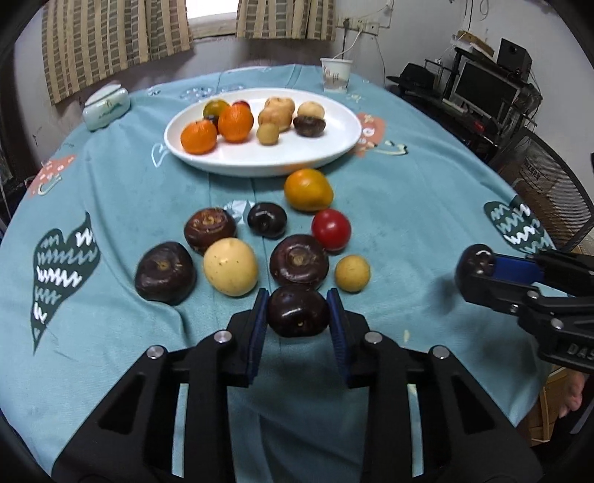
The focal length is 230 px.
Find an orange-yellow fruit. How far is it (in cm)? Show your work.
Position in the image: (308, 190)
Edges: (287, 200), (328, 182)
Apparent size = sqrt((328 - 287)^2 + (200 - 182)^2) = 45 px
Actual size: about 3.8 cm
Depth = focal length * actual size / apparent size = 230 * 3.8 / 45 = 19.4 cm
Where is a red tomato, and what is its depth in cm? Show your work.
Position in the image: (331, 229)
Edges: (318, 212), (346, 246)
Apparent size = sqrt((346 - 318)^2 + (246 - 212)^2) = 44 px
Actual size: about 3.2 cm
Depth = focal length * actual size / apparent size = 230 * 3.2 / 44 = 16.7 cm
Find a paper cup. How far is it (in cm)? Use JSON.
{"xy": [336, 74], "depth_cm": 39.3}
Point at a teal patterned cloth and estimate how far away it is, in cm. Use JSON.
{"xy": [408, 223], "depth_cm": 19.9}
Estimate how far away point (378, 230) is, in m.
0.192
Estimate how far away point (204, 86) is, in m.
0.452
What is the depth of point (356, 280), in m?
0.142
